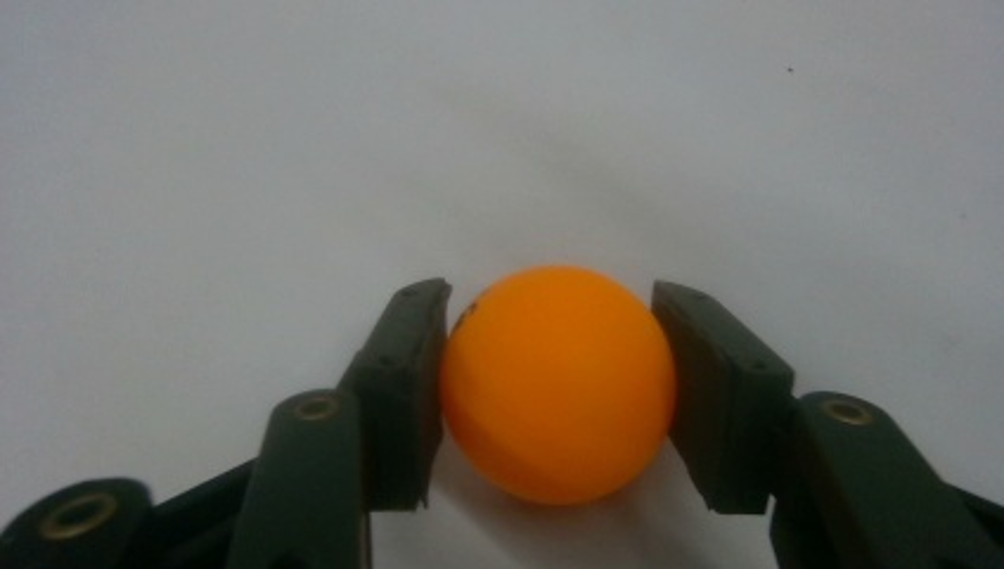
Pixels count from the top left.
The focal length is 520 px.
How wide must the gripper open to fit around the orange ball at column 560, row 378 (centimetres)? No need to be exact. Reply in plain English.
The breadth of the orange ball at column 560, row 378 is about 4 cm.
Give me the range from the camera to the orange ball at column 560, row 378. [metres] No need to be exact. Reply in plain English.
From the viewpoint of this photo, the orange ball at column 560, row 378 is 0.07 m away.
